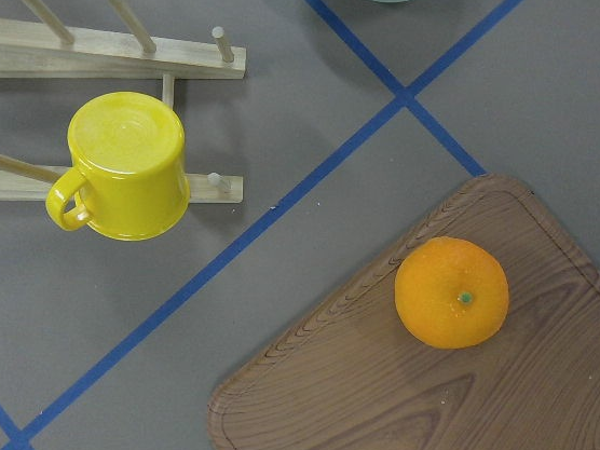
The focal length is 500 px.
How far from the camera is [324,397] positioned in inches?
14.48

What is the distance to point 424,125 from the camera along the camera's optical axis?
0.394 meters

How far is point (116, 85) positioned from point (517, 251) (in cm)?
33.8

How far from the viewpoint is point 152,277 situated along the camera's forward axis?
0.390 metres

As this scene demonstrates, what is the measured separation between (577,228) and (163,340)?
1.079 ft

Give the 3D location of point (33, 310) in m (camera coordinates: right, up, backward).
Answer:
(-0.208, -0.067, -0.391)

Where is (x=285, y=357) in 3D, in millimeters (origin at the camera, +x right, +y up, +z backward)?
(-11, -98, -371)

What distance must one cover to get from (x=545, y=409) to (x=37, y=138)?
440 millimetres

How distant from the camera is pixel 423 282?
322 mm

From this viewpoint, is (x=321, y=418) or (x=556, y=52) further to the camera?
(x=556, y=52)

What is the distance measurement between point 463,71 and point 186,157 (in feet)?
0.755

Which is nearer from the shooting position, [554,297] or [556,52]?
[554,297]

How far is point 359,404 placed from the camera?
1.203 ft

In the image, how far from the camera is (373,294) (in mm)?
373

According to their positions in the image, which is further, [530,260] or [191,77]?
[191,77]

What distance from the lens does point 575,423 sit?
364 millimetres

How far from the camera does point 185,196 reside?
346 millimetres

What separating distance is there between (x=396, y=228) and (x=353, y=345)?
0.095m

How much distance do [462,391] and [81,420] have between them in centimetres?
28.7

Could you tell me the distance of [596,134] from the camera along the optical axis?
0.390 metres

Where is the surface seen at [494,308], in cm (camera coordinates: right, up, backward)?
(12.2, -5.2, -31.7)
